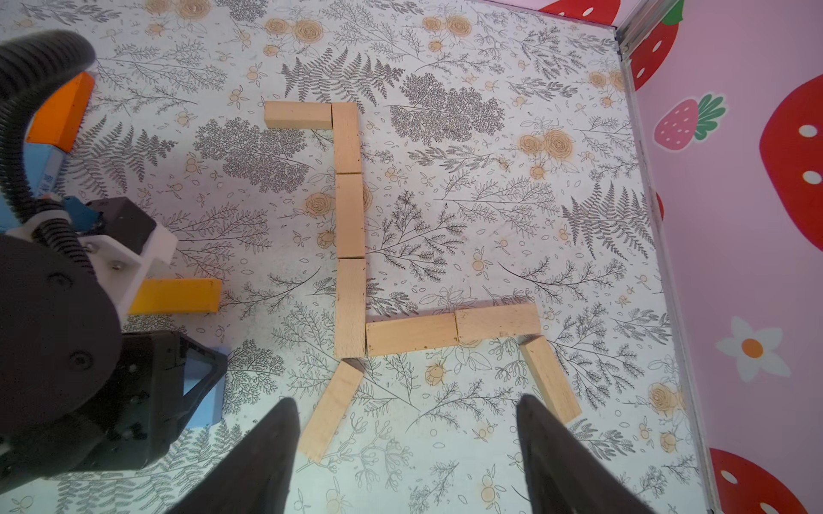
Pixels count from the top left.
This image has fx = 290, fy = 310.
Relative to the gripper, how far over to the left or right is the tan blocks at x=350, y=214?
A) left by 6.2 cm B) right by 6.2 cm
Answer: A) left by 6.2 cm
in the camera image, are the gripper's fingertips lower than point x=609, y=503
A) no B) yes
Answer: A) no
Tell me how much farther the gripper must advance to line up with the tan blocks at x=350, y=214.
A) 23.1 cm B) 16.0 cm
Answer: A) 23.1 cm
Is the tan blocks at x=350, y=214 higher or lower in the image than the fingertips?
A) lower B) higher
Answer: B) higher
